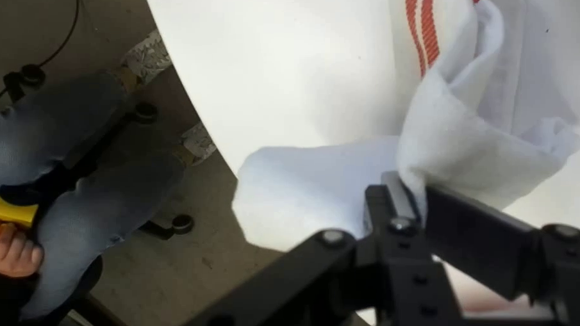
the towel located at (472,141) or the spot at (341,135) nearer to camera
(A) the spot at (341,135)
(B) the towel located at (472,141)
B
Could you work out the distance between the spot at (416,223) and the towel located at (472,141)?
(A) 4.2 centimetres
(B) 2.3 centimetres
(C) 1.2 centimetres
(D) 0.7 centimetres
A
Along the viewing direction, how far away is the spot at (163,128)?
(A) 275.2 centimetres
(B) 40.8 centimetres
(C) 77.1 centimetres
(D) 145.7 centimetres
D
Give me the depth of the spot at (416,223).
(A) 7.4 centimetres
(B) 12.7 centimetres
B
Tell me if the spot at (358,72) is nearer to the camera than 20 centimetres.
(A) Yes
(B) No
B
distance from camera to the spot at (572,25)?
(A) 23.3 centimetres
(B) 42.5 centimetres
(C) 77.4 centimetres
A
